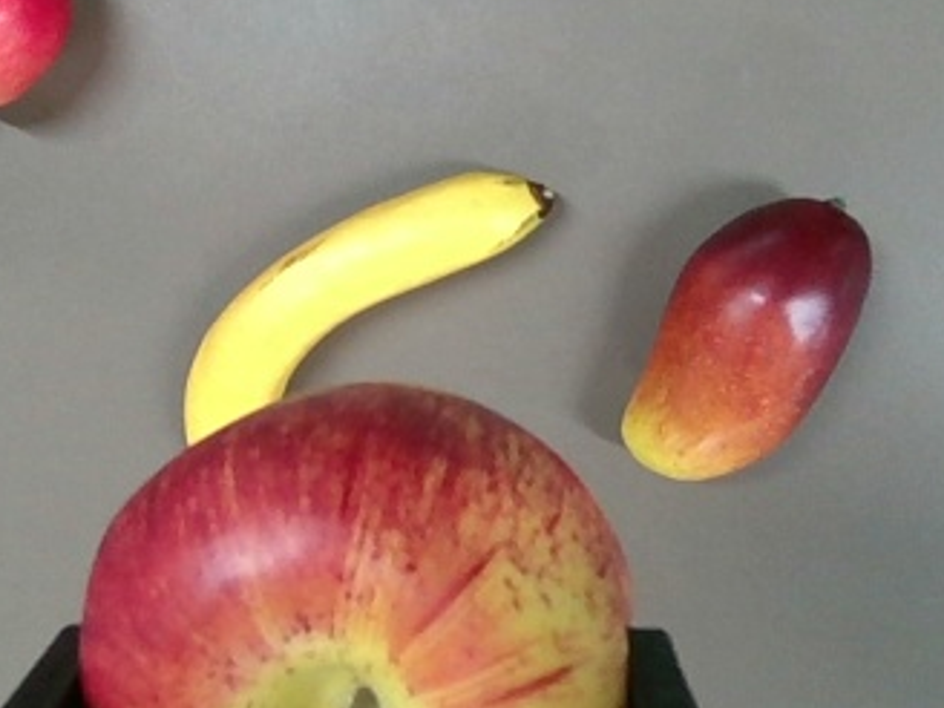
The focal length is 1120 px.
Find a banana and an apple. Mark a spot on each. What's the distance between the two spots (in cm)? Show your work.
Banana: at (438, 231), depth ≈ 43.2 cm
Apple: at (355, 643), depth ≈ 12.7 cm
Gap in the image plane ≈ 6.3 cm
Depth gap = 43.2 − 12.7 = 30.5 cm
Straight-line distance = √(gap in the image plane² + depth gap²) = √(6.3² + 30.5²) = 31.1 cm
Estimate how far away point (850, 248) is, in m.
0.407
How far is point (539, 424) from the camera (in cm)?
47.4
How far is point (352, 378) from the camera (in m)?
0.480
